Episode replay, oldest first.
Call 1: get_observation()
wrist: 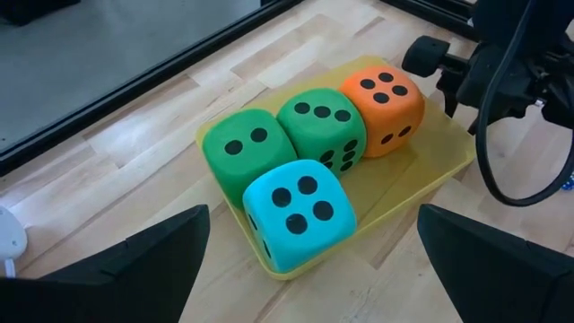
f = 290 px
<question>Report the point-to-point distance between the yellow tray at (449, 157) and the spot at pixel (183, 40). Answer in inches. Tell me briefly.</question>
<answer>My estimate is 81.3 in.</answer>
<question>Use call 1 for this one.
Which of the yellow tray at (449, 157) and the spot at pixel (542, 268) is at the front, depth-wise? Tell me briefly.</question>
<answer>That's the spot at pixel (542, 268).</answer>
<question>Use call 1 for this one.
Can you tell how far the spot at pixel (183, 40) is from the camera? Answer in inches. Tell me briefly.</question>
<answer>Roughly 78.8 in from the viewpoint.</answer>
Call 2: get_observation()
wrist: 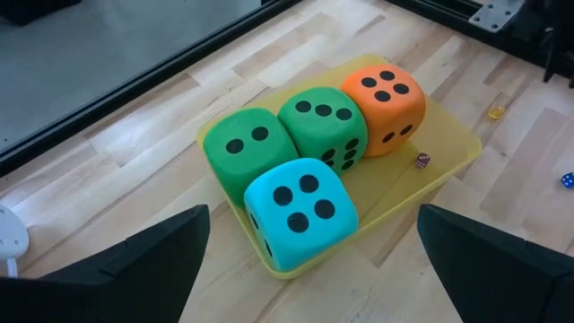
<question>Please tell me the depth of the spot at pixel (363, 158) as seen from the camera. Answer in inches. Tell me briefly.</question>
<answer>I'd say 14.4 in.</answer>
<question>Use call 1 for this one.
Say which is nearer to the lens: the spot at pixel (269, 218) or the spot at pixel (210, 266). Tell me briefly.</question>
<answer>That's the spot at pixel (269, 218).</answer>
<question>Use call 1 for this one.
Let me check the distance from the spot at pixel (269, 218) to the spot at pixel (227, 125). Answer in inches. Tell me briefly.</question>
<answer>Somewhere around 4.4 in.</answer>
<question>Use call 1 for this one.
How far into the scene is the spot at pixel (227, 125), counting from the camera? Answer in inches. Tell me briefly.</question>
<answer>Roughly 11.5 in.</answer>
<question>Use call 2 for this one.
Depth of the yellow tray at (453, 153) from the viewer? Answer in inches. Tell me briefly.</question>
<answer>It's 14.5 in away.</answer>
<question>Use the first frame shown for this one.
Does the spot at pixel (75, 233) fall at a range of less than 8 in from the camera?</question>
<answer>no</answer>
